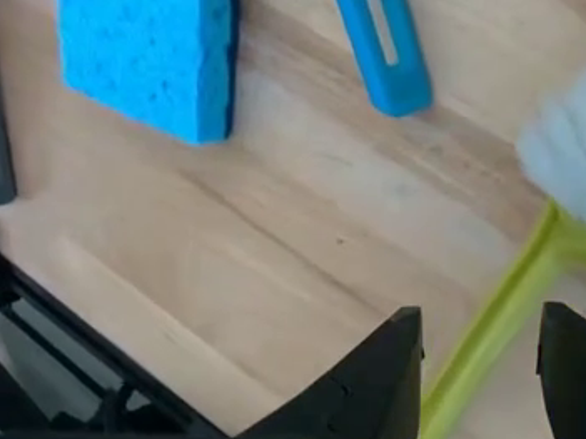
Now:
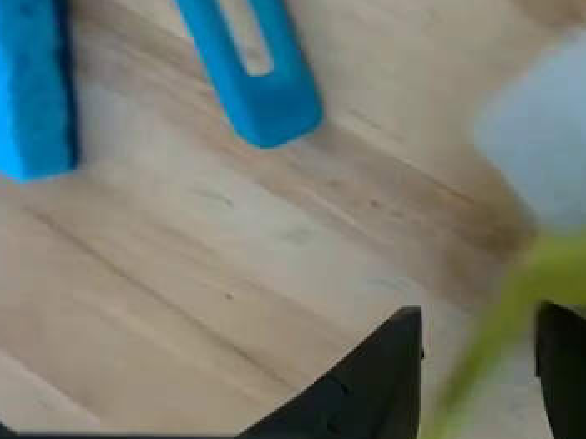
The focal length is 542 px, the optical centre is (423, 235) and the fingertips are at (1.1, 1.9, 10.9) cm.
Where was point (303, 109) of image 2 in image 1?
[419, 91]
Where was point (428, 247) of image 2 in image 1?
[505, 200]
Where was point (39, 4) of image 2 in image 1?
[224, 12]
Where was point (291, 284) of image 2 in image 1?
[392, 230]
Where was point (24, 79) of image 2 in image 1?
[206, 67]
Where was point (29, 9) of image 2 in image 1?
[218, 15]
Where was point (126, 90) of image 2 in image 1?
[276, 77]
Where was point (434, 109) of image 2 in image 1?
[515, 92]
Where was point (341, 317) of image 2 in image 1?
[431, 257]
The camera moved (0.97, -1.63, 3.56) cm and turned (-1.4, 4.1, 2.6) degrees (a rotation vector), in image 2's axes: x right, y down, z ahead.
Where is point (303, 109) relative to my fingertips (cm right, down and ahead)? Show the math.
In image 1: (419, 91)
Lens distortion: small
Corrected for the turn = (419, 91) rotated by (1.4, -4.1, -2.6) degrees = (373, 77)
Shift in x = 373 - 303 = 70 px
Pixels from centre = 373 - 423 = -50 px
Depth = (focal length * move right - pixels from centre * move ahead) / shift = (542 * 0.97 - (-50) * 3.56) / 70 = (525.74 - (-178)) / 70 = 703.74 / 70 = 10.1 cm
Right of the camera = (x - centre x) * depth / focal length = (303 - 423) * 10.1 / 542 = -2.2 cm
Down from the camera = (y - centre y) * depth / focal length = (109 - 235) * 10.1 / 542 = -2.3 cm
From the fingertips = (right, down, depth) - fingertips = (-2.2, -2.3, 10.1) - (1.1, 1.9, 10.9) = (-3.3, -4.2, -0.8) cm
Between the fingers? no
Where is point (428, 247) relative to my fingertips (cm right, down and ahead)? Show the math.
In image 1: (505, 200)
Lens distortion: small
Corrected for the turn = (505, 200) rotated by (1.4, -4.1, -2.6) degrees = (464, 184)
Shift in y = 184 - 247 = -63 px
Pixels from centre = 184 - 235 = -51 px
Depth = (focal length * move down - pixels from centre * move ahead) / shift = (542 * (-1.63) - (-51) * 3.56) / (-63) = (-883.46 - (-181.56)) / (-63) = -701.9 / (-63) = 11.1 cm
Right of the camera = (x - centre x) * depth / focal length = (428 - 423) * 11.1 / 542 = 0.1 cm
Down from the camera = (y - centre y) * depth / focal length = (247 - 235) * 11.1 / 542 = 0.2 cm
From the fingertips = (right, down, depth) - fingertips = (0.1, 0.2, 11.1) - (1.1, 1.9, 10.9) = (-1.0, -1.7, 0.2) cm
Between the fingers? maybe
